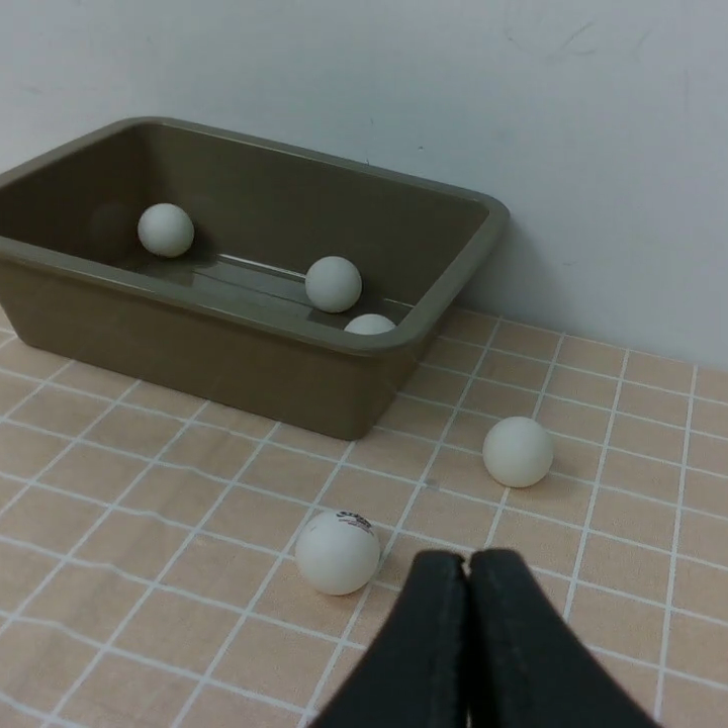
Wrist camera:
If a lid made to fit the white table tennis ball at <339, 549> were put over the box at <199, 322>, would it be too small? -> yes
Answer false or true: the white table tennis ball would be the shorter one if set beside the box at <199, 322>. -> true
